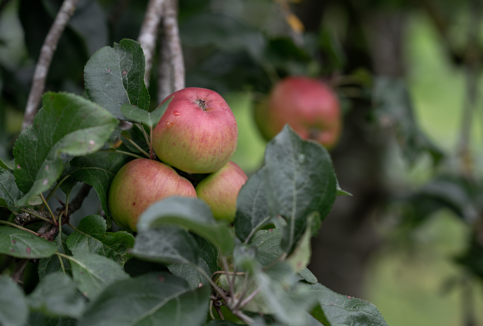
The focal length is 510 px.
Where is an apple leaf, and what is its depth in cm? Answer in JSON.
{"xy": [297, 182], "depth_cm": 38.1}
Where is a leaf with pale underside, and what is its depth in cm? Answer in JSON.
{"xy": [58, 140], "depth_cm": 37.1}
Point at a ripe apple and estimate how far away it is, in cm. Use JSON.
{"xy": [143, 189], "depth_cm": 41.2}
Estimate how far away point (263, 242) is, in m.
0.424
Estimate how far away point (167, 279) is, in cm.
36.7
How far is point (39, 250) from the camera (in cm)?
36.3
